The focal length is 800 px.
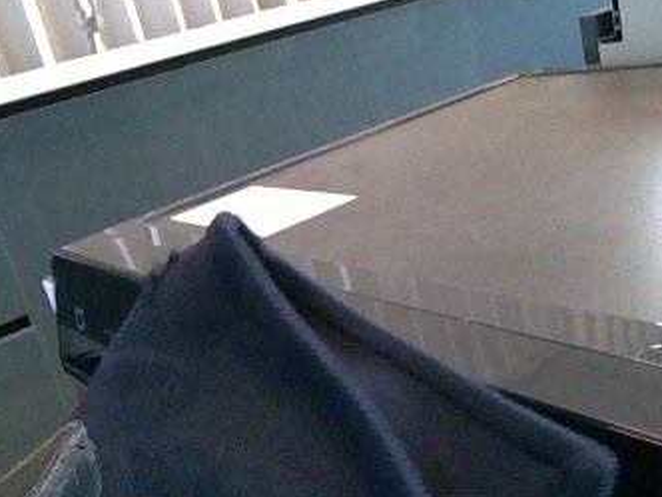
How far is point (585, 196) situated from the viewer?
41.2 centimetres

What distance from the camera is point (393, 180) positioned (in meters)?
0.54

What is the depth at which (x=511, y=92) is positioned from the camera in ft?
2.51

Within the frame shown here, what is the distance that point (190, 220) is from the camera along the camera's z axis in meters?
0.57

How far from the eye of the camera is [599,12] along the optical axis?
2.485ft

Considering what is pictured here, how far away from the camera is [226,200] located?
0.59 m

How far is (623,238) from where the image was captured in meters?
0.34
